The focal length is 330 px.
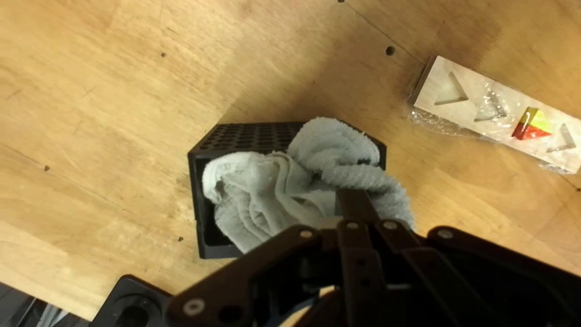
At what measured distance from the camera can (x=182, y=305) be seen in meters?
0.086

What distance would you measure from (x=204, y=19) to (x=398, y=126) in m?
0.224

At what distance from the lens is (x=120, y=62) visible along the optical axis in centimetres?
32.0

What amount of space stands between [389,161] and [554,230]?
0.234 meters

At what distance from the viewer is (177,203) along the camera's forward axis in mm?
363

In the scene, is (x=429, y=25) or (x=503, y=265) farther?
(x=429, y=25)

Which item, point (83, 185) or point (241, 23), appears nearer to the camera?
point (241, 23)

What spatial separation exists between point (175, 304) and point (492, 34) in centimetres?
38.4

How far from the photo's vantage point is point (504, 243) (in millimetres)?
410

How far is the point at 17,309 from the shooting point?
3.422ft

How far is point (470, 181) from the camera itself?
0.383m

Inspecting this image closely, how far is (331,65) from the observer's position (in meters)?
0.336

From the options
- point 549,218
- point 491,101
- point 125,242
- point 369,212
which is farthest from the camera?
point 549,218

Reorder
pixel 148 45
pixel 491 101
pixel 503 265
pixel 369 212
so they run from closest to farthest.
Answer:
pixel 503 265, pixel 369 212, pixel 148 45, pixel 491 101

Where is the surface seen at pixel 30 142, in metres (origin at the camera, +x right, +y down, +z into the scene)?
(-0.261, -0.023, 0.332)

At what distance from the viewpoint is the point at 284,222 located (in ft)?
0.562

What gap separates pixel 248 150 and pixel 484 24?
0.931 feet

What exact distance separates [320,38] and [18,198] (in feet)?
1.153

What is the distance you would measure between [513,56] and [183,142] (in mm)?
355

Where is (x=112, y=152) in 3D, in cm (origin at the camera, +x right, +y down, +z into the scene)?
(-18.4, -1.3, 34.2)

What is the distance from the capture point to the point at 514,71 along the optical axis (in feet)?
1.152

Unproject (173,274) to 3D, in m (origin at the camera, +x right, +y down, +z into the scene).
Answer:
(-0.137, 0.127, 0.385)

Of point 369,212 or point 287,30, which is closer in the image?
point 369,212
